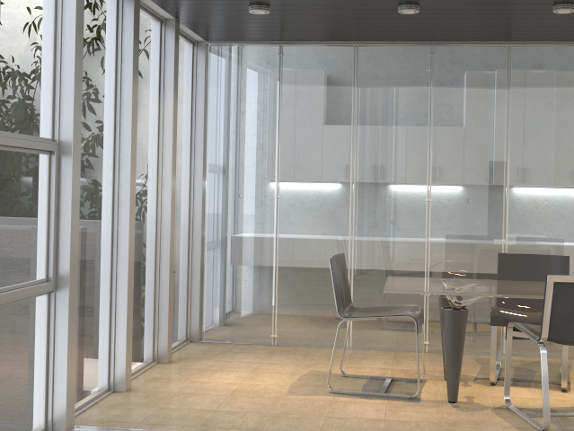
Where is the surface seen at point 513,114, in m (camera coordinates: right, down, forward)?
(1.95, -0.87, 6.77)

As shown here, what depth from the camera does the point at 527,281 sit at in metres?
5.88

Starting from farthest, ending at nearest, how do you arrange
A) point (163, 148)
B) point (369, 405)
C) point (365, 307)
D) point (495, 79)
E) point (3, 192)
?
point (495, 79) > point (163, 148) > point (365, 307) > point (369, 405) > point (3, 192)

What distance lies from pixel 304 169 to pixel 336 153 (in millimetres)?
320

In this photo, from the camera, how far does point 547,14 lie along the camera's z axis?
5648 millimetres

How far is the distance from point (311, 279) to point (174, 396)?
2072 millimetres

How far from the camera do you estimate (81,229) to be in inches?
193

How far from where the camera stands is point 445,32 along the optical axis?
21.0ft

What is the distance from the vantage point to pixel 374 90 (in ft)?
22.8

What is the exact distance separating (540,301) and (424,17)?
2.36 metres

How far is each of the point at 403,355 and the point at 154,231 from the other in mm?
2352

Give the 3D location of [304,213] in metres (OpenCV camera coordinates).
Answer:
(0.16, -0.02, 7.05)

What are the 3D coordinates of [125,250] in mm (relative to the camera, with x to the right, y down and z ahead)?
(-1080, 236, 5400)

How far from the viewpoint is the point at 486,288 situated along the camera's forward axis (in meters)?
5.38

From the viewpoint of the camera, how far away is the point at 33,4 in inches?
166

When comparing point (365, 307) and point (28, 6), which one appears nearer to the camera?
point (28, 6)

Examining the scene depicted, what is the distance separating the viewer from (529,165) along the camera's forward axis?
22.2 ft

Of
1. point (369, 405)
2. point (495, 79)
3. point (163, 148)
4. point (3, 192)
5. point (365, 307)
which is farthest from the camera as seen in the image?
point (495, 79)

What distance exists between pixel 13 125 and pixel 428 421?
9.50 feet

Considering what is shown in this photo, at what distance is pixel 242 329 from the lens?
7172 millimetres

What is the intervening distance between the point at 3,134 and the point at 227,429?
2039mm

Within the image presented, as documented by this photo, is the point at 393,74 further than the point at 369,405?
Yes
